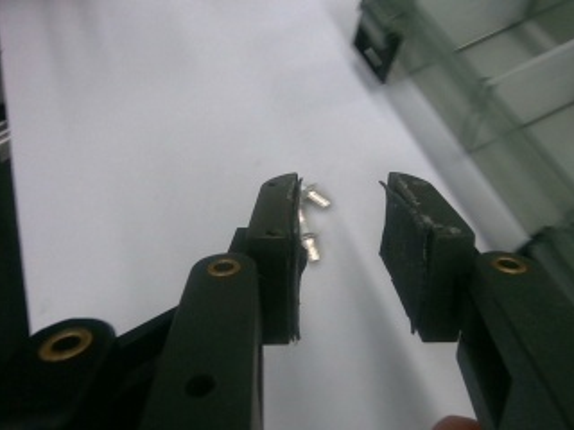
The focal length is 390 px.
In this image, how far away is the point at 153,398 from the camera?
50 millimetres

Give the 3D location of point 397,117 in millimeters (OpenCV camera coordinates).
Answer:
(49, -44, 171)

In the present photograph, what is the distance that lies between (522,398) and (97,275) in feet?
0.561

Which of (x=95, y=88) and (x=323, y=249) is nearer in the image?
(x=323, y=249)

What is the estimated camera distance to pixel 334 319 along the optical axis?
0.145 meters

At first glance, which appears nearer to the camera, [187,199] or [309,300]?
[309,300]

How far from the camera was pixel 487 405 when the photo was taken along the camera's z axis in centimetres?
6.4

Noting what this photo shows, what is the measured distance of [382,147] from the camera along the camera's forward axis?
0.549 ft

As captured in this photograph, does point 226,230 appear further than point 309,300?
Yes

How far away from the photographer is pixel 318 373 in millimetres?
140

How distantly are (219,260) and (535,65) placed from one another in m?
0.116

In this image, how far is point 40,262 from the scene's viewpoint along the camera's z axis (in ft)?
0.616

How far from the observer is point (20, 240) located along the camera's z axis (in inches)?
7.70

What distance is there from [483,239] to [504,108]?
0.050m

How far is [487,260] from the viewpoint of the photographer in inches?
2.85

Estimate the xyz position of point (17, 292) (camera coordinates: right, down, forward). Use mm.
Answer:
(-123, 36, 187)

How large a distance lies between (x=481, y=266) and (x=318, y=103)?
0.430 feet

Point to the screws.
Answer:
(314, 249)
